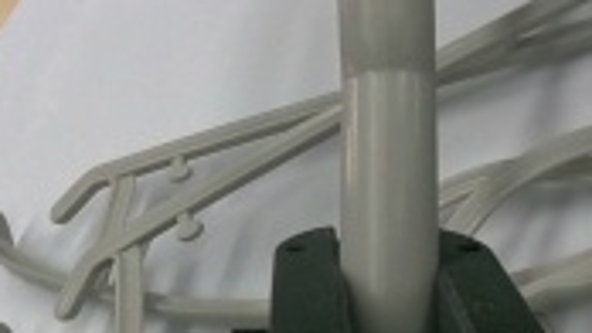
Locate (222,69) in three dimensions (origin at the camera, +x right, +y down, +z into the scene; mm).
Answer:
(-34, -45, 355)

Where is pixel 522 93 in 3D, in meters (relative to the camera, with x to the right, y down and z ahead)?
(0.086, -0.027, 0.280)

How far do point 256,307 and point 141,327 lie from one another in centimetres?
4.4

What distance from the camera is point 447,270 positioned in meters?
0.094

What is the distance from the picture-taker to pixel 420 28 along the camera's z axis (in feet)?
0.345

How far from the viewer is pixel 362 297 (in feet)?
0.310

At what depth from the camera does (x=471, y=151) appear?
0.895ft

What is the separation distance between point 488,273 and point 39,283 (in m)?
0.244

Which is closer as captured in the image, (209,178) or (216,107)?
(209,178)

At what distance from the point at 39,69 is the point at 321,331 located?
371 millimetres

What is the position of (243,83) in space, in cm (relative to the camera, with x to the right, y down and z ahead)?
(-2.4, -3.7, 34.4)

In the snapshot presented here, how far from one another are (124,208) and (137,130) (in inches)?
2.16

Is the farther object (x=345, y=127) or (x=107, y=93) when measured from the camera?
(x=107, y=93)

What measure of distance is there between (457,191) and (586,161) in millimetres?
43

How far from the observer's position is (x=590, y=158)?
0.239m

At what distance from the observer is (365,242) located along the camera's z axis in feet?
0.316

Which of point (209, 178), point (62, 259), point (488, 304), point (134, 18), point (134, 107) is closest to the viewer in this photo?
point (488, 304)

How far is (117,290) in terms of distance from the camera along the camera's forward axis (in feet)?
0.901

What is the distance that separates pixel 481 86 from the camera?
0.289 metres

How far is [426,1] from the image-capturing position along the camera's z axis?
0.107 metres

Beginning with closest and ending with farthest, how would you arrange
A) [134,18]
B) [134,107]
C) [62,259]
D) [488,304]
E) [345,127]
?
[488,304]
[345,127]
[62,259]
[134,107]
[134,18]

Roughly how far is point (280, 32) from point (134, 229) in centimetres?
12.7

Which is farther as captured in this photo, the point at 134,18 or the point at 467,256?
the point at 134,18
